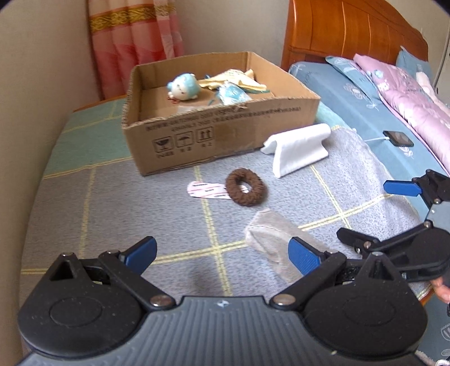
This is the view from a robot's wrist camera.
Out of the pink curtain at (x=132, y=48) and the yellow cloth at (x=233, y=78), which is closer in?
Depth-wise, of the pink curtain at (x=132, y=48) and the yellow cloth at (x=233, y=78), the nearer is the yellow cloth.
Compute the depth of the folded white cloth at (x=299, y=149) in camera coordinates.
Looking through the camera, the folded white cloth at (x=299, y=149) is about 24.3 cm away.
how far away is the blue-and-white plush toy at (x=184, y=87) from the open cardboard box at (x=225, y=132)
The 3D distance between the open cardboard box at (x=225, y=132) and the blue-and-white plush toy at (x=184, y=87) comes to 13.8 cm.
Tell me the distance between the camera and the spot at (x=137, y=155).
Relative to the camera, the spot at (x=137, y=155) sits at a depth of 21.6 cm.
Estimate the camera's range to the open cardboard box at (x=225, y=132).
The open cardboard box at (x=225, y=132) lies at roughly 23.7 cm from the camera.
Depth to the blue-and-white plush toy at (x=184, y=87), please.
The scene depth at the blue-and-white plush toy at (x=184, y=87) is 30.6 cm.
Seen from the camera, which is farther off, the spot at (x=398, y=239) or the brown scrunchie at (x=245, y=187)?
Of the spot at (x=398, y=239) and the brown scrunchie at (x=245, y=187), the one sitting further away is the brown scrunchie at (x=245, y=187).
